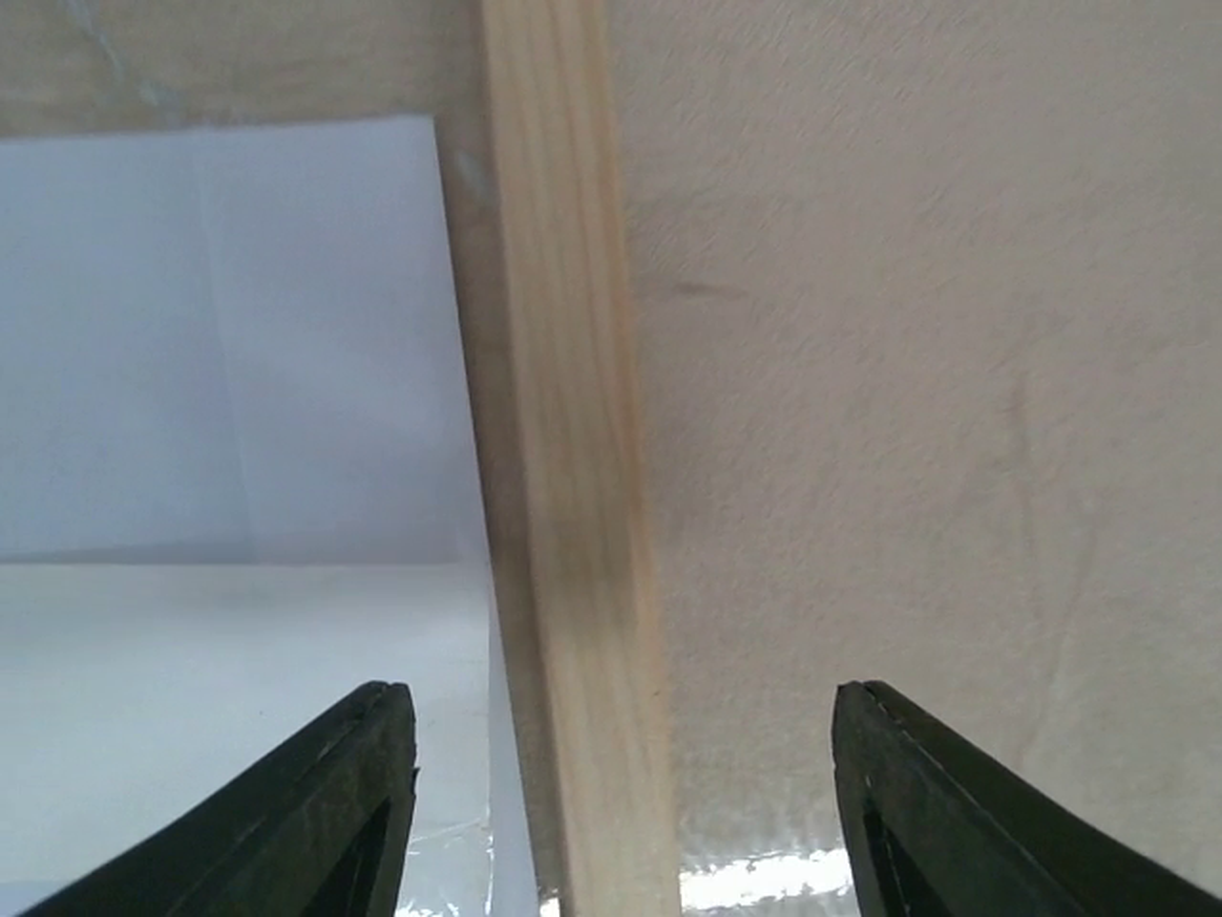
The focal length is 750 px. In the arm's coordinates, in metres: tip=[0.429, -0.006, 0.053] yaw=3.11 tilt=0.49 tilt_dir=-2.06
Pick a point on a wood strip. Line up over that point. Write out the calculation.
Wood strip: at (545, 46)
Going straight down, the gripper lands at: (575, 651)
Offset right in the picture: about -0.004 m
Offset up in the picture: about 0.104 m
Picture right, in the arm's axes = (cos(yaw), sin(yaw)) = (cos(3.11), sin(3.11)) = (-1.000, 0.032)
Picture up, in the arm's axes = (-sin(yaw), cos(yaw)) = (-0.032, -1.000)
Move = offset right * picture right + offset up * picture up = -0.004 * (-1.000, 0.032) + 0.104 * (-0.032, -1.000) = (0.001, -0.104) m
Goal = tip + move = (0.429, -0.006) + (0.001, -0.104) = (0.430, -0.110) m
Length of the move = sqrt(0.001^2 + (-0.104)^2) = 0.104 m
Lined up before the move (within 0.02 m)? 0.104 >= 0.02, so no
